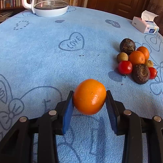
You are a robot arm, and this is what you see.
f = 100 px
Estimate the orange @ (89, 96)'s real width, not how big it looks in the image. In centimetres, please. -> Best guess: 3.4 cm.
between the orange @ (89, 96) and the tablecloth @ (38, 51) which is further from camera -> The more distant is the tablecloth.
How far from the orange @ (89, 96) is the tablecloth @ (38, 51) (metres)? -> approx 0.158 m
